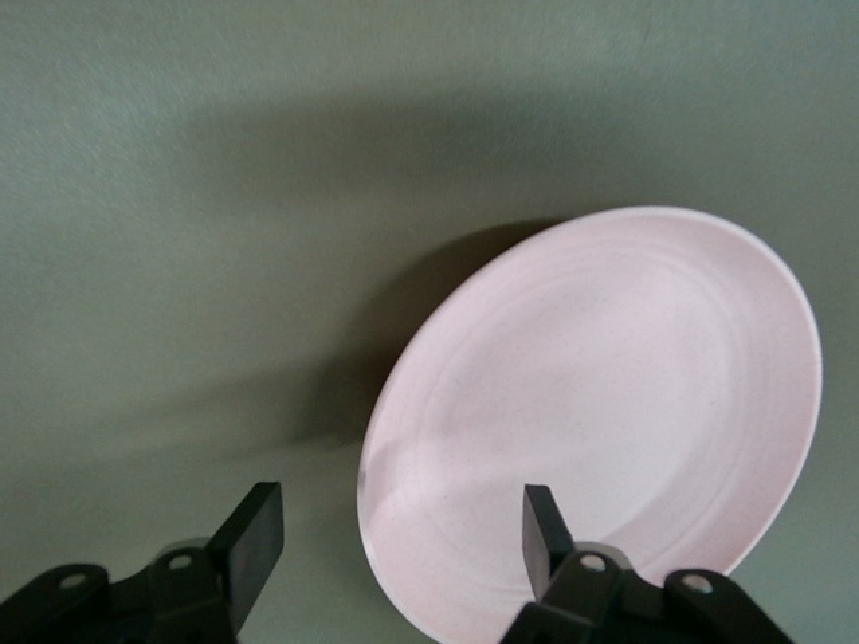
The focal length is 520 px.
**Right or left: which way to slide the gripper toward the pink plate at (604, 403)?**
right

**Going 80 millimetres along the direction the fingers point: short of the pink plate still? Write 1 for yes and 0 for no.**
0

**How far vertically does the pink plate sit from the gripper's forward line, in the gripper's own frame? (Unit: millimetres) Use signs: + is down.**
-25

